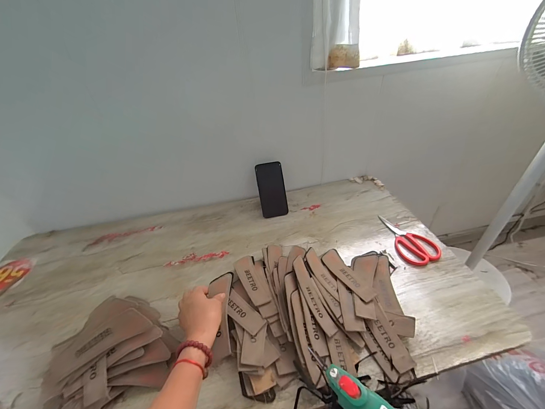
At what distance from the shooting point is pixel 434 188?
1.106m

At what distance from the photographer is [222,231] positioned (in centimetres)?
74.1

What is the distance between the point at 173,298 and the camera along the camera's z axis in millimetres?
570

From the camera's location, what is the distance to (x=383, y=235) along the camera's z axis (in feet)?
2.239

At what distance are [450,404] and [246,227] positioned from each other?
0.871 metres

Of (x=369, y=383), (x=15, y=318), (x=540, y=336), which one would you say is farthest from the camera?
(x=540, y=336)

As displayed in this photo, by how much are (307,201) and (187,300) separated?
50.5cm

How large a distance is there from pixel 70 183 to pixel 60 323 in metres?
0.725

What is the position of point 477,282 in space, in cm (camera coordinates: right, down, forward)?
(46.1, 17.6, 54.3)

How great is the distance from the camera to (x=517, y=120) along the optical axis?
0.803 meters

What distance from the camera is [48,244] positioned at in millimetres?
755

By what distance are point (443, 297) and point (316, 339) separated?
307 mm

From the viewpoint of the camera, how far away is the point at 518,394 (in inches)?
26.18

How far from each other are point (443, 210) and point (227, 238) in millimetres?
1048

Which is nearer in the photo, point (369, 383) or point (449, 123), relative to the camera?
point (369, 383)

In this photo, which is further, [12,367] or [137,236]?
[137,236]

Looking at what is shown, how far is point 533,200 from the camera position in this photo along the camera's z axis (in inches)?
50.89

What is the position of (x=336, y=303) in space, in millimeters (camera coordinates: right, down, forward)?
(133, 205, 501)

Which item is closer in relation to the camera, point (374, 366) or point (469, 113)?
point (374, 366)

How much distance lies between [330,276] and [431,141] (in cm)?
79.8

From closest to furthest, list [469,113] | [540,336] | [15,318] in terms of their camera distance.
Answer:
1. [15,318]
2. [469,113]
3. [540,336]

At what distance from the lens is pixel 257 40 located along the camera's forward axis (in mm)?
648

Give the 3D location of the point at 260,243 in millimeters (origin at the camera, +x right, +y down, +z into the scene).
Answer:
(-35, 112, 689)
